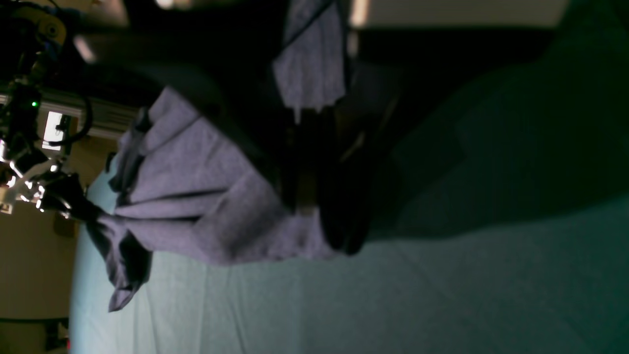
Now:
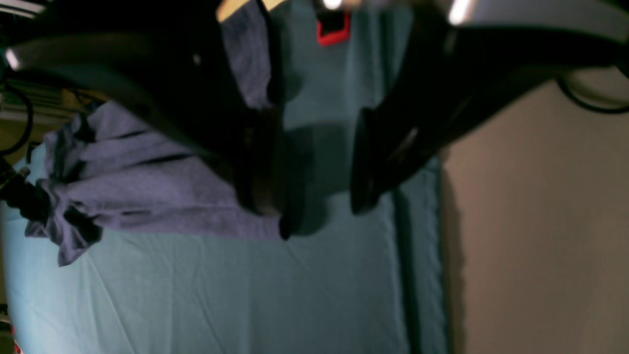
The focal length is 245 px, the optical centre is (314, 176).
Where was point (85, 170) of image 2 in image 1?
[144, 163]
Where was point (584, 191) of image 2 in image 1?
out of view
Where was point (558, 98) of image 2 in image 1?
out of view
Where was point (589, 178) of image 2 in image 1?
out of view
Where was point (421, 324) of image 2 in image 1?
out of view
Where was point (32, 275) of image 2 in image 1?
[92, 281]
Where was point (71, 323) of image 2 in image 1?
[113, 334]
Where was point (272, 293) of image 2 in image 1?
[340, 306]
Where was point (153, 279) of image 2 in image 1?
[186, 279]
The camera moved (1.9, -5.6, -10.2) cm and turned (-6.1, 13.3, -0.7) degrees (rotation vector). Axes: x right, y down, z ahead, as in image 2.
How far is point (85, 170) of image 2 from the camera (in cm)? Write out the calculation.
In image 1: (144, 163)
Lens distortion: too large to triangulate
Depth ≈ 44.8 cm
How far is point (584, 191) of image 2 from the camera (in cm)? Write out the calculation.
In image 1: out of view, so can't triangulate
Depth ≈ 13.4 cm
